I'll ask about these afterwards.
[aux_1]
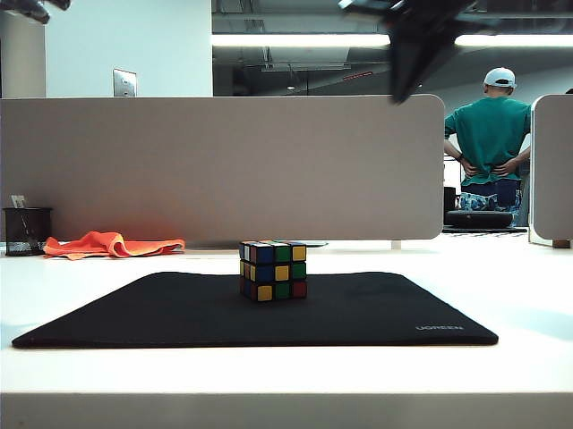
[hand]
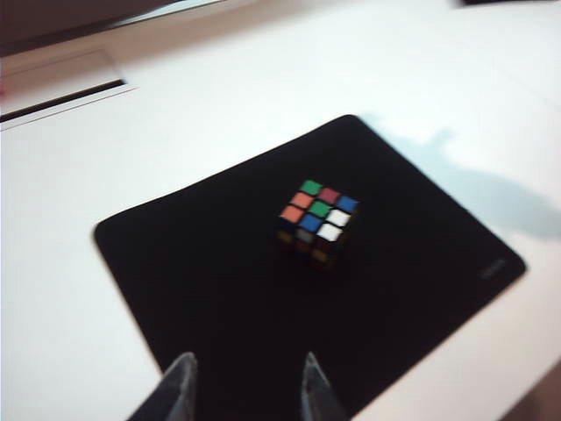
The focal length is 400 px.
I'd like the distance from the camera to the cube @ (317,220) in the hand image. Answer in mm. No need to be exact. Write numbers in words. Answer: Three hundred sixty-five millimetres.
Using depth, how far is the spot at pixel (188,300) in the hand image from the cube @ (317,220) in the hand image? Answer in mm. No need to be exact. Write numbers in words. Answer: One hundred forty-one millimetres.
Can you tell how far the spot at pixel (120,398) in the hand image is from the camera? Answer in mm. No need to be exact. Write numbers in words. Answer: Three hundred twenty-one millimetres.
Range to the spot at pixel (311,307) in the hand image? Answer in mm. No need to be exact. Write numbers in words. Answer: Three hundred seventy-five millimetres.
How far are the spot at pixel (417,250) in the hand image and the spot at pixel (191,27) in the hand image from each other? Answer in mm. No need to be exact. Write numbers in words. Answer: Four hundred ninety-five millimetres.
